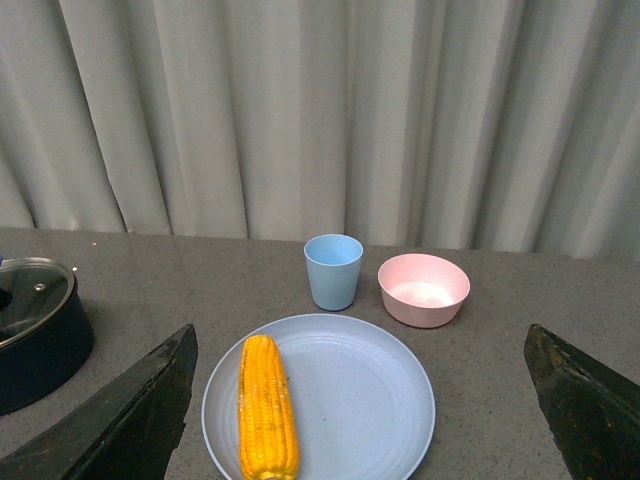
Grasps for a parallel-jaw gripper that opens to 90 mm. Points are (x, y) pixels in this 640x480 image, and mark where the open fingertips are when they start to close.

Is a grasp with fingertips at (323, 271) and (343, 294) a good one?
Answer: No

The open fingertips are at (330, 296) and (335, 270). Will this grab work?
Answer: Yes

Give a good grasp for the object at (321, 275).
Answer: [[300, 277], [366, 278]]

